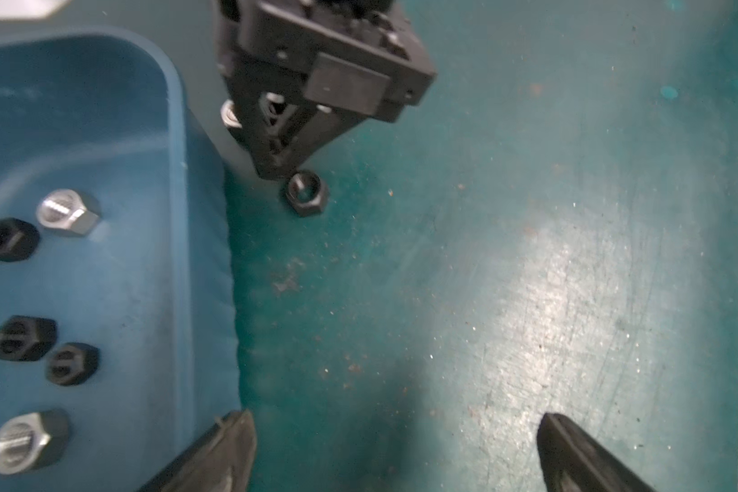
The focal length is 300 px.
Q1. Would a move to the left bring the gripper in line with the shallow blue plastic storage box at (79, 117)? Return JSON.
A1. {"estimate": true}

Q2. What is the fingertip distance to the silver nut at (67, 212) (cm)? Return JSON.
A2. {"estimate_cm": 21.5}

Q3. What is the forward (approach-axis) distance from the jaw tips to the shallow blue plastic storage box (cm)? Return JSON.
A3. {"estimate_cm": 13.1}

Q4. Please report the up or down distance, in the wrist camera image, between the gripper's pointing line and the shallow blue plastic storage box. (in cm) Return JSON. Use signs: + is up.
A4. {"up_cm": 7.7}

